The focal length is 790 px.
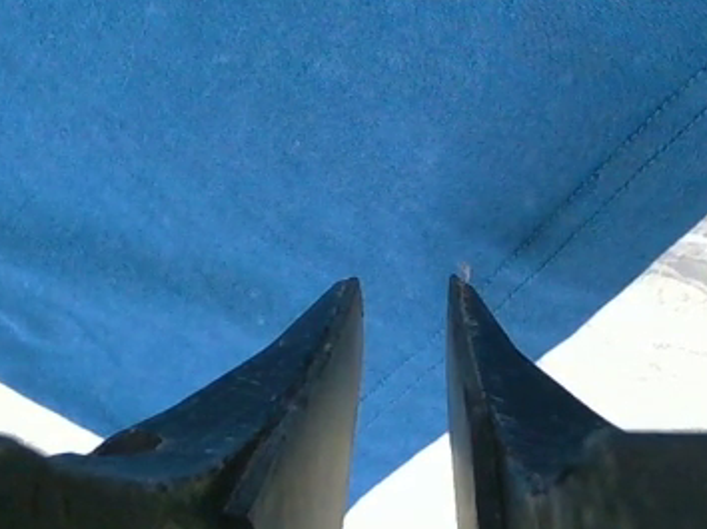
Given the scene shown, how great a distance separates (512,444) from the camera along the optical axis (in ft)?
0.244

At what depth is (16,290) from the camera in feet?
0.698

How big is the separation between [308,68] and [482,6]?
0.119 feet

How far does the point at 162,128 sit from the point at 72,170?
27mm

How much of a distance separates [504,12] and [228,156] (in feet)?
0.222

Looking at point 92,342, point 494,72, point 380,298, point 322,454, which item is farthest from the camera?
point 92,342

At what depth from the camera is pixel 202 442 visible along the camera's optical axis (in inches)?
3.11

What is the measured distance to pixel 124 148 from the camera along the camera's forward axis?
0.575ft

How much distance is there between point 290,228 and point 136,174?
0.036 metres

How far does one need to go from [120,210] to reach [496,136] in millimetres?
90

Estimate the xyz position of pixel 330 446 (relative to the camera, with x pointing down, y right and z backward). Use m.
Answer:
(0.028, -0.003, -0.125)

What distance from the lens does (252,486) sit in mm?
74

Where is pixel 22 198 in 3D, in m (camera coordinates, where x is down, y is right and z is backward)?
(-0.016, -0.077, -0.192)

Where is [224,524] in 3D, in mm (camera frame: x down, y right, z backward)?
(21, -10, -67)

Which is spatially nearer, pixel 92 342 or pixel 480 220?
pixel 480 220

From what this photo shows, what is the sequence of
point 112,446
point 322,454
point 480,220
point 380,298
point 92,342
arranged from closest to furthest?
point 112,446, point 322,454, point 480,220, point 380,298, point 92,342

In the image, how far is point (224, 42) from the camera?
0.152m

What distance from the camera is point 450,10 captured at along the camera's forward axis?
0.138 metres

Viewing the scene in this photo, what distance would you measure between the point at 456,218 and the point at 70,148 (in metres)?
0.087

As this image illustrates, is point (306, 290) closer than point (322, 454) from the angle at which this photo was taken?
No

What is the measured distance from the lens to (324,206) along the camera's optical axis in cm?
17.6

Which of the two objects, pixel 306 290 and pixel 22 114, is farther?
pixel 306 290

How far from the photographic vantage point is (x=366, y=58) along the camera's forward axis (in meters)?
0.148
